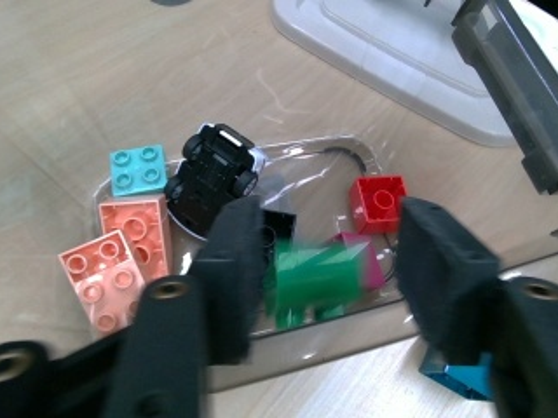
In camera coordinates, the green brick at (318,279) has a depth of 13.1 centimeters.
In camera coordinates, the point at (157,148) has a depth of 23.9 centimeters.
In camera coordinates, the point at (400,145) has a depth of 28.1 centimeters.
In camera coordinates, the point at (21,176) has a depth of 25.5 centimeters.
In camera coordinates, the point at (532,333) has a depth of 5.7 centimeters.
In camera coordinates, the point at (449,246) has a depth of 7.7 centimeters.
